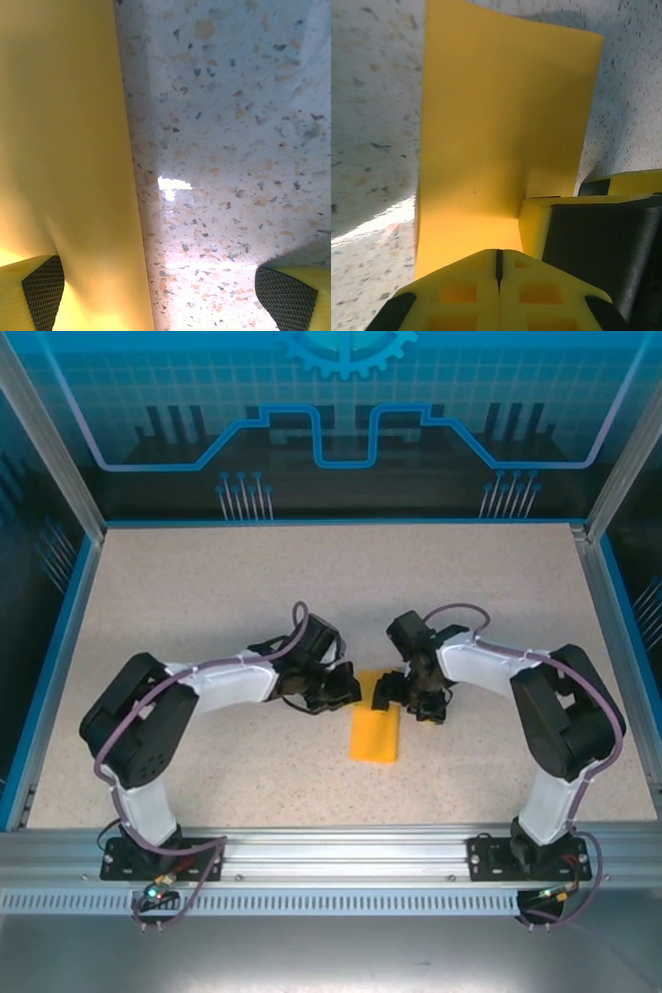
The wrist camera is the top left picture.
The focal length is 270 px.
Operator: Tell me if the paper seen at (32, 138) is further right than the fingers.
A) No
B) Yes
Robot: A
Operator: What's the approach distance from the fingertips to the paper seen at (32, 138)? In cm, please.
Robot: 0.6 centimeters
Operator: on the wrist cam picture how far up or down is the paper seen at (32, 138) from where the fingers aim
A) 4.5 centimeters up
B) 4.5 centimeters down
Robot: A
